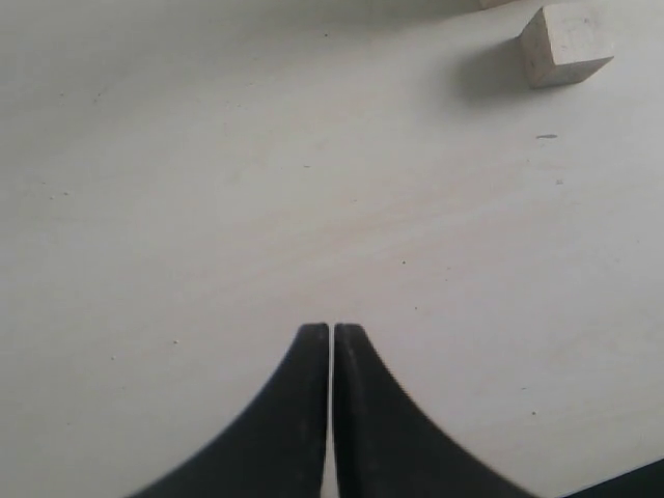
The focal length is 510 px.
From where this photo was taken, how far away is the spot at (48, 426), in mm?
324 millimetres
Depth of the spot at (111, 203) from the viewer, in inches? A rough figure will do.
13 inches
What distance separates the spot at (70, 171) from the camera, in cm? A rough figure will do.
35 centimetres
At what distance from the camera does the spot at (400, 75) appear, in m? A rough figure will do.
0.35 metres
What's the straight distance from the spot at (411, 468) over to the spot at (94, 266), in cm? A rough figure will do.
32 centimetres
